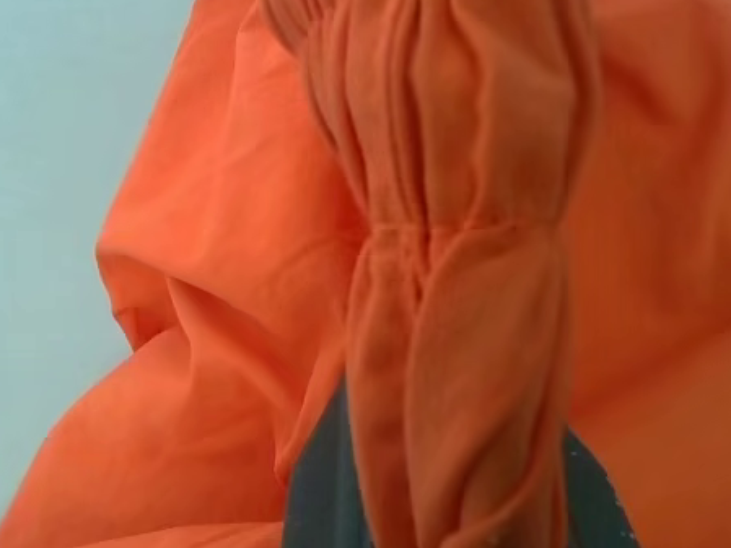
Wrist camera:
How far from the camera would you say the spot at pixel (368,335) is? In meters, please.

0.063 meters

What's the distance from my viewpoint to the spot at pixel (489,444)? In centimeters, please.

6.0 centimeters

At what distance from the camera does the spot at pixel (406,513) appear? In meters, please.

0.062 meters

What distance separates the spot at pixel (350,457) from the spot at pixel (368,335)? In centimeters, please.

1.5 centimeters

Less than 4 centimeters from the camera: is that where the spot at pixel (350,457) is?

no

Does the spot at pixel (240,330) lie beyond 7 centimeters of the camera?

yes

